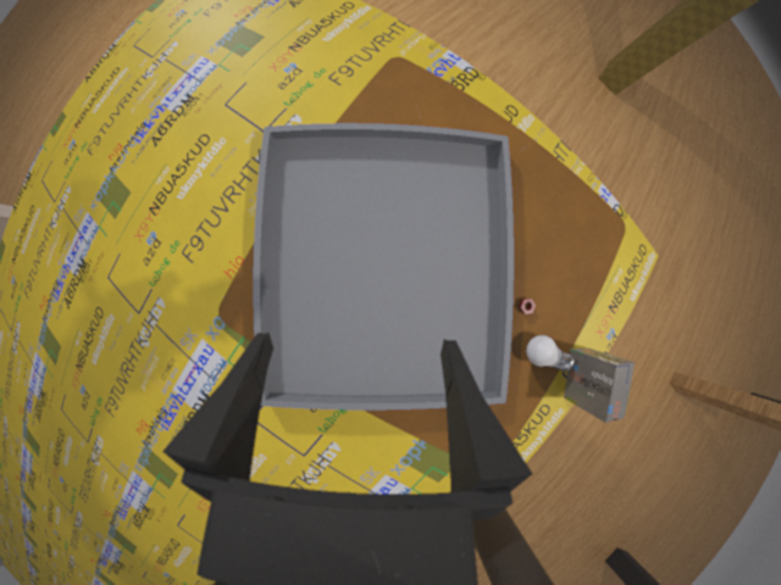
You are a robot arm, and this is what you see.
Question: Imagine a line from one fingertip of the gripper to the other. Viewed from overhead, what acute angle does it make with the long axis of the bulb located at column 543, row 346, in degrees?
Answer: 24 deg

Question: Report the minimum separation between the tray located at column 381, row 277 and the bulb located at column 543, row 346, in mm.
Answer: 21 millimeters

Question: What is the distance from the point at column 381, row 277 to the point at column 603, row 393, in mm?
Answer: 217 millimeters

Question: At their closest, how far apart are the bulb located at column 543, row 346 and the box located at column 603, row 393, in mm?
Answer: 8 millimeters

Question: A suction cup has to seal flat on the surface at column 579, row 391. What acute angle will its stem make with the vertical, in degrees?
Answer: 90 deg

